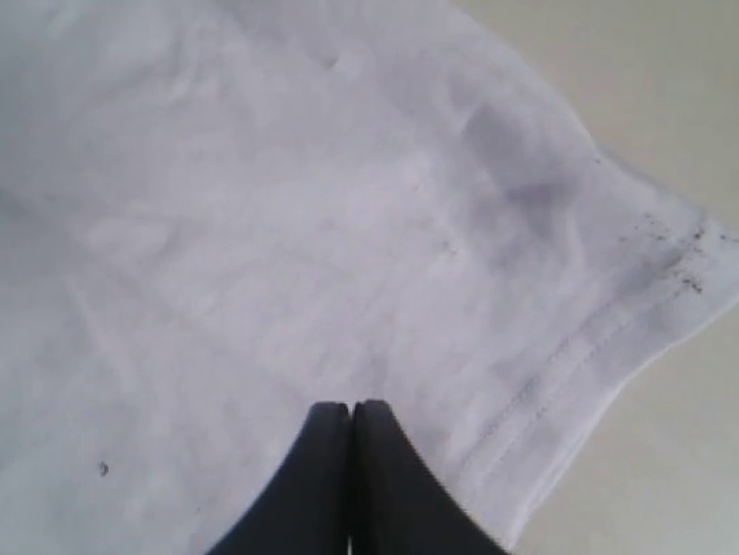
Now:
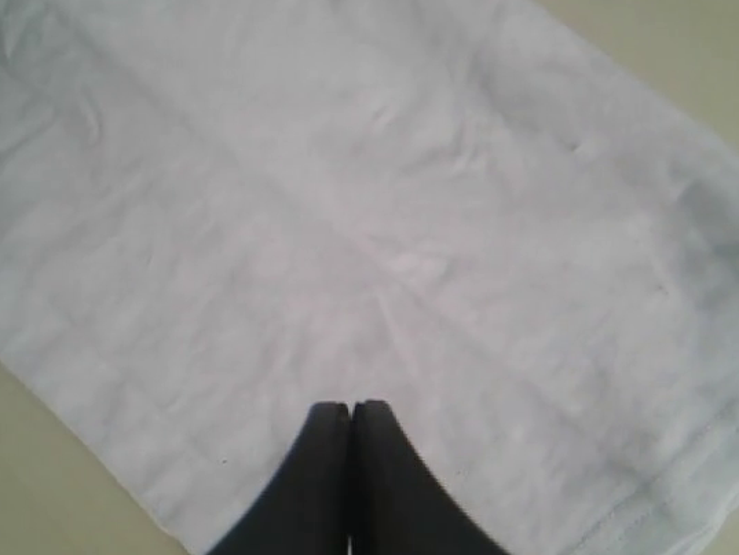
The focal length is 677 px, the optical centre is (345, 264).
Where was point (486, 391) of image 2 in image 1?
[231, 400]
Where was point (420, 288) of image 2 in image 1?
[130, 267]
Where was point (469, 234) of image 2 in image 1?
[195, 188]
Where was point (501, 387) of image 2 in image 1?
[251, 392]
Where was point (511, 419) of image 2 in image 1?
[265, 431]
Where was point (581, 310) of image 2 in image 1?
[351, 281]
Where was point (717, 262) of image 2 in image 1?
[512, 210]
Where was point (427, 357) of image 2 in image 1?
[146, 362]
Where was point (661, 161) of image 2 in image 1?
[442, 82]
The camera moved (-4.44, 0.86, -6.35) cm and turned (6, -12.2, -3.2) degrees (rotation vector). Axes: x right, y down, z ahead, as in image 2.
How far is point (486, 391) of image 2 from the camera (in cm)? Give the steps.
Same point in image 1: (231, 400)
Lens distortion: small
With the camera's turn undone = (231, 400) rotated by (-6, 12.2, 3.2) degrees = (366, 471)
Shift in x = 366 - 486 = -120 px
Pixels from centre = 366 - 345 = 21 px
Depth = (focal length * move right - pixels from centre * move ahead) / shift = (677 * (-4.44) - 21 * (-6.35)) / (-120) = (-3005.88 - (-133.35)) / (-120) = -2872.53 / (-120) = 23.9 cm
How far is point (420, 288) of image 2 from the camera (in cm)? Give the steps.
Same point in image 1: (130, 267)
Lens distortion: small
With the camera's turn undone = (130, 267) rotated by (-6, 12.2, 3.2) degrees = (278, 329)
Shift in x = 278 - 420 = -142 px
Pixels from centre = 278 - 345 = -67 px
Depth = (focal length * move right - pixels from centre * move ahead) / shift = (677 * (-4.44) - (-67) * (-6.35)) / (-142) = (-3005.88 - 425.45) / (-142) = -3431.33 / (-142) = 24.2 cm
